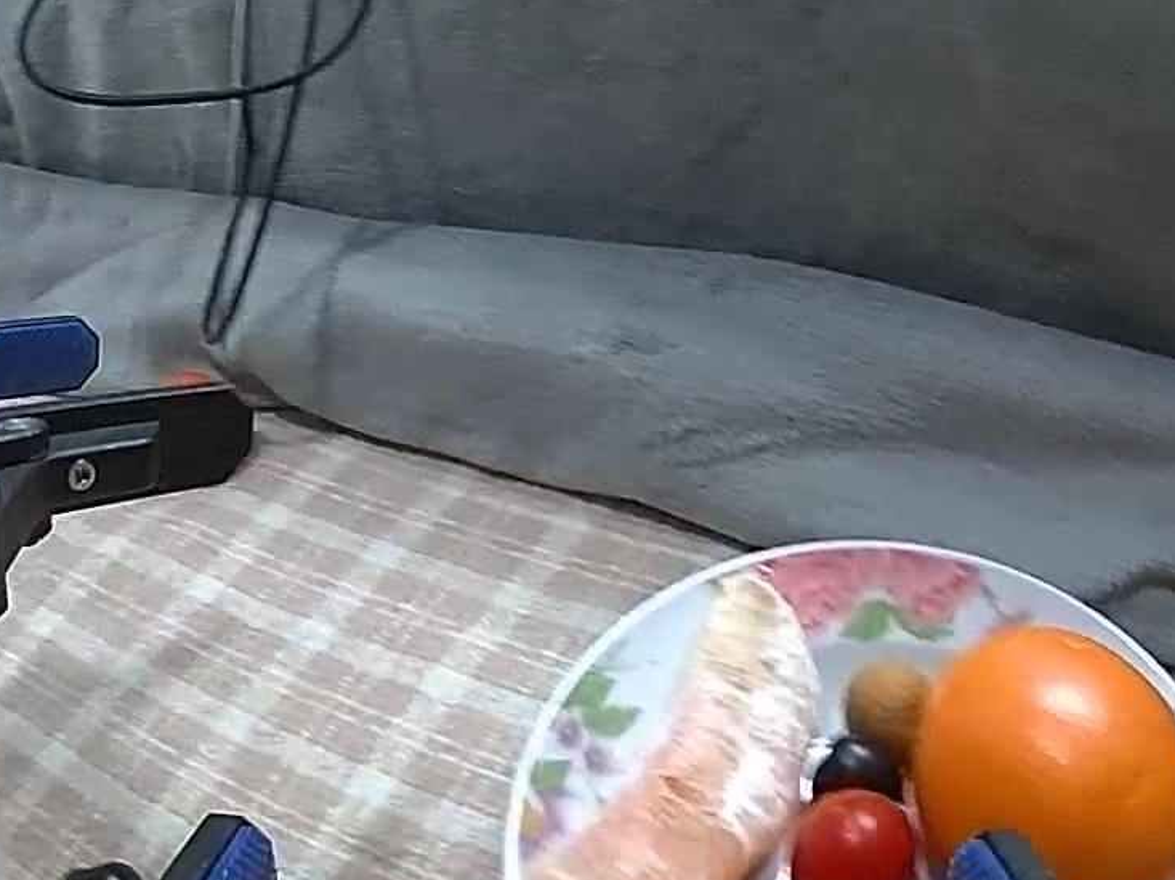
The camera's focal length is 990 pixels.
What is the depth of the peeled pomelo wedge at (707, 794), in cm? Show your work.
Real size ~ 3.6 cm
Edges: (649, 756), (779, 842)
Apparent size = sqrt((779 - 649)**2 + (842 - 756)**2) = 156 px
Depth = focal length * real size / apparent size = 990 * 3.6 / 156 = 22.8 cm
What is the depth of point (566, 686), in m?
0.240
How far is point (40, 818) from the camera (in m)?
0.254
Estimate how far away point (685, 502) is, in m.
0.313
